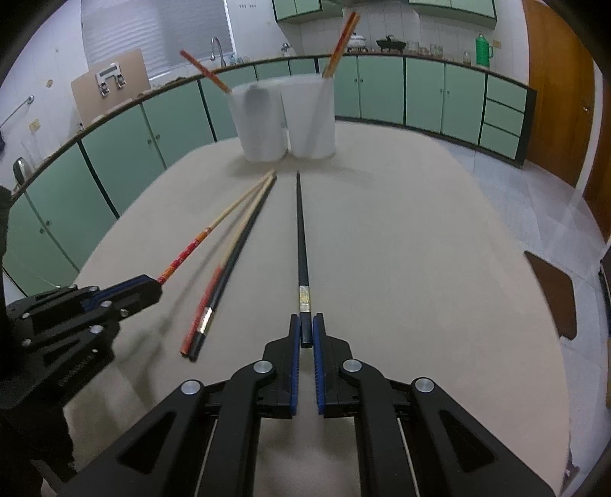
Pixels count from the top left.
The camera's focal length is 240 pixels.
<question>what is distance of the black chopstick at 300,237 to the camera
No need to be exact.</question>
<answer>approx. 0.19 meters</answer>
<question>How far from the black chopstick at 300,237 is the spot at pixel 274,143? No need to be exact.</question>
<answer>approx. 0.20 meters</answer>
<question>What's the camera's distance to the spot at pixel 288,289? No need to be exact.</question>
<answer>approx. 0.17 meters</answer>
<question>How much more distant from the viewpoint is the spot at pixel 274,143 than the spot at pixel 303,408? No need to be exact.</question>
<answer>approx. 0.20 meters</answer>
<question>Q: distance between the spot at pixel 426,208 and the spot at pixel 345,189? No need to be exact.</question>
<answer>approx. 0.09 meters</answer>
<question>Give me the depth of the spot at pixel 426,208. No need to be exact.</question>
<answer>approx. 0.22 meters</answer>
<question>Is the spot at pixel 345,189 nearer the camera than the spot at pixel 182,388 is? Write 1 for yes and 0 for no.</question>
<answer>0</answer>
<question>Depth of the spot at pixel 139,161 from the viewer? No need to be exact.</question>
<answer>approx. 1.09 meters</answer>
